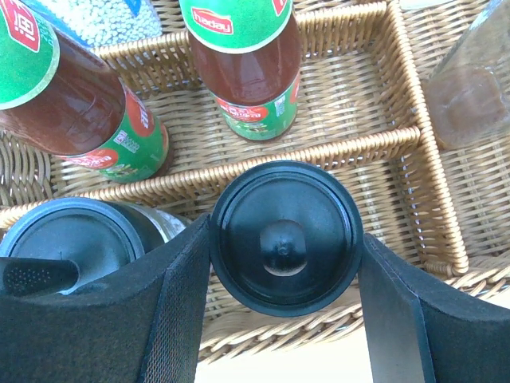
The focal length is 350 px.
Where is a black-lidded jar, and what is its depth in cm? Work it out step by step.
Pixel: (285, 236)
Edges: (286, 161), (286, 316)
Size in pixels = 316 - 161 = 155 px
Actual size ~ 5.2 cm
Distance = focal length * actual size / size in pixels = 350 * 5.2 / 155 = 11.7 cm
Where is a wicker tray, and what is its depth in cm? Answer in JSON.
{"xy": [503, 264], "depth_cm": 20.6}
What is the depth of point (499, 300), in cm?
18.9
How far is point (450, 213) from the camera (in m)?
0.20
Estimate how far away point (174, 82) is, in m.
0.25
